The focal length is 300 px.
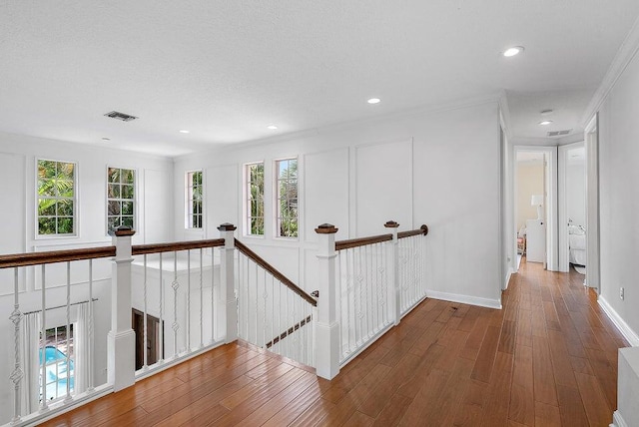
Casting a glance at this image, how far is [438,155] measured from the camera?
414 cm

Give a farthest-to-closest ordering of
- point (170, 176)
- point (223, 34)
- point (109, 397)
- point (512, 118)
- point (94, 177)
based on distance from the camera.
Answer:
point (170, 176) → point (94, 177) → point (512, 118) → point (223, 34) → point (109, 397)

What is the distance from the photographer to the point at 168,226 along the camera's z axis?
7.77 metres

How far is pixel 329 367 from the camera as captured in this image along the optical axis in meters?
2.17

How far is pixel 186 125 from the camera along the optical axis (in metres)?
5.04

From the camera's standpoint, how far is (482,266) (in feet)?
12.5

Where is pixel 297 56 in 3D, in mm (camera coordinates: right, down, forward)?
(-209, -1464, 2816)

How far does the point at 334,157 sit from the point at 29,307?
6114 mm

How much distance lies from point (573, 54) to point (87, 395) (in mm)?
4689

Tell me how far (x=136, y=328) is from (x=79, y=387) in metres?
1.32

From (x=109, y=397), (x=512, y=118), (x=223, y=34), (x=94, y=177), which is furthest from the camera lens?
(x=94, y=177)

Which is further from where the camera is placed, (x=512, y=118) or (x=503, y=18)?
(x=512, y=118)

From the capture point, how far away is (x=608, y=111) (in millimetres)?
3361

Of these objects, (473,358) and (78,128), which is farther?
(78,128)

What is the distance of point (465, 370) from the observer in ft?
7.56

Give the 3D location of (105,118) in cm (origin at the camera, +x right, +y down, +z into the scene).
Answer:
(-326, -145, 460)

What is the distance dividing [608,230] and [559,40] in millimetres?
2221

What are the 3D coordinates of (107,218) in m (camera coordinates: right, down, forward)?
(-4.68, 0.12, 6.68)

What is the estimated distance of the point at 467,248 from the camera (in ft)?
12.9

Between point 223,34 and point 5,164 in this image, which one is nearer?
point 223,34

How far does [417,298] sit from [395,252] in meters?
1.10

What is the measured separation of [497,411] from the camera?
1.84 metres

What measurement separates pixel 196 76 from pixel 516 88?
363 centimetres
